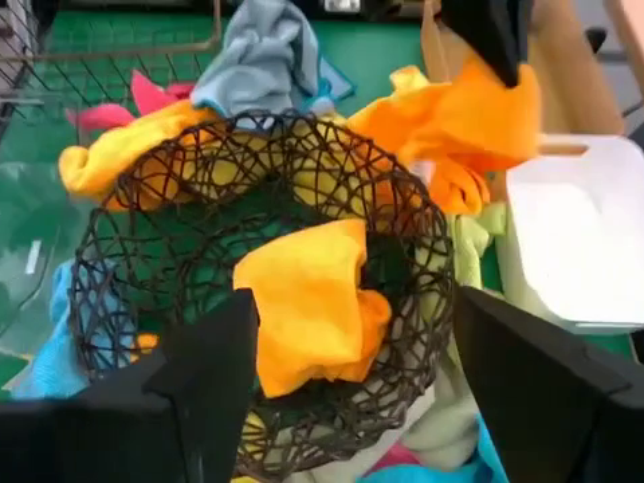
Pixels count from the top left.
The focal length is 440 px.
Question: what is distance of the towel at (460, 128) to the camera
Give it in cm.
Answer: 34.6 cm

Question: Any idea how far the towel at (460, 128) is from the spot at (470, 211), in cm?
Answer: 7.5 cm

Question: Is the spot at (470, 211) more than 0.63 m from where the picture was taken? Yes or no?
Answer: no

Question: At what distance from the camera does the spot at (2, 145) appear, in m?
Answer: 0.516 m

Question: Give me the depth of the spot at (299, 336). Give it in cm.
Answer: 34.6 cm

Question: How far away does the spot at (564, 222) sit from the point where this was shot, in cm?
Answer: 50.0 cm

